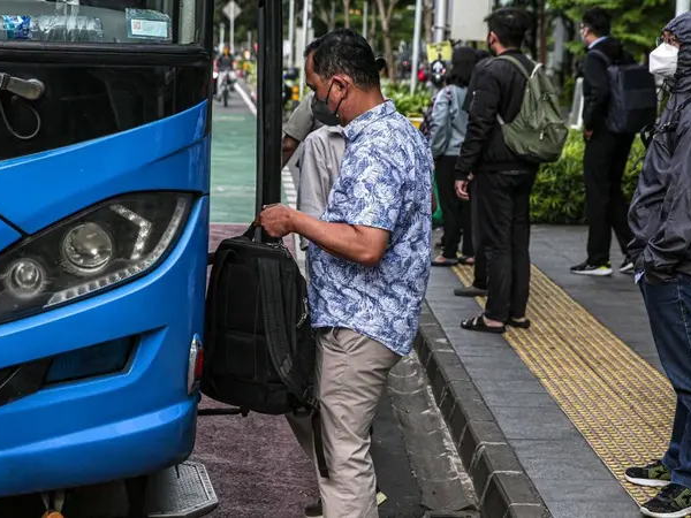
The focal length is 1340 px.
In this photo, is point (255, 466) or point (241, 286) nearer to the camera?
point (241, 286)

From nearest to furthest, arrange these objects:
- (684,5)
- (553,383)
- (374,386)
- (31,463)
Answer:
(31,463) < (374,386) < (553,383) < (684,5)

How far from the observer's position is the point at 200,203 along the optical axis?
3.89 meters

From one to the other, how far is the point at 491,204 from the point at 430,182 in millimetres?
3839

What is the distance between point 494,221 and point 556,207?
5.80 meters

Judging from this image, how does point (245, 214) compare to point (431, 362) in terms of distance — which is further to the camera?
point (245, 214)

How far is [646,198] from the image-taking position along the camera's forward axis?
482cm

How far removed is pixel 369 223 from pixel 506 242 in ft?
13.9

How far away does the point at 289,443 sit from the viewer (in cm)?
635

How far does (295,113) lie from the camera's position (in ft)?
24.4

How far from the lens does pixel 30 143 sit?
11.4 ft

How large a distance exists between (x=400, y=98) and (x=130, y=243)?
17344 mm

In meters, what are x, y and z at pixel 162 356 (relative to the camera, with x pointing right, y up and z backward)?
(-0.51, -0.27, -3.74)

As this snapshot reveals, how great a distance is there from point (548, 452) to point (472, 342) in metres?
2.35

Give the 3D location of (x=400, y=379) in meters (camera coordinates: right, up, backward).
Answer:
(0.32, -0.70, -7.81)

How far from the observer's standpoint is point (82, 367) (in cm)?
360

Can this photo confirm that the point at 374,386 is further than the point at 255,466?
No

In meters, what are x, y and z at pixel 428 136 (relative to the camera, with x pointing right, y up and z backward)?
(0.66, 0.97, -10.58)

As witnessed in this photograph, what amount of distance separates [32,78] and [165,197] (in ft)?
1.62

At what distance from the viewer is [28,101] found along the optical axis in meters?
3.47

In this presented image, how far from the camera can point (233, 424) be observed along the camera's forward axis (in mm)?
6691

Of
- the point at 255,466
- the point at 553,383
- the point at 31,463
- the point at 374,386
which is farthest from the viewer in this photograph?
the point at 553,383

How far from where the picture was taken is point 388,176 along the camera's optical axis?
399 centimetres
